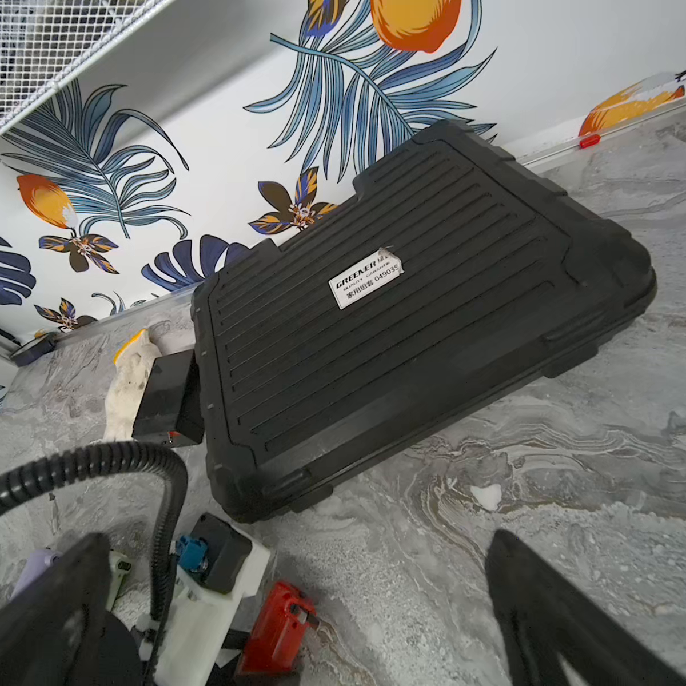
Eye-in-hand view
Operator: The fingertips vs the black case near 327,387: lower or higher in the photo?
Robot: lower
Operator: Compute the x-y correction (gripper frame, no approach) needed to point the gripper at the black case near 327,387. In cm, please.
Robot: 1.9cm to the right; 8.9cm down
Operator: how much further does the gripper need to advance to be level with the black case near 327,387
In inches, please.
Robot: 8.0in
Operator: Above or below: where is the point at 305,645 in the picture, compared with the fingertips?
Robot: below
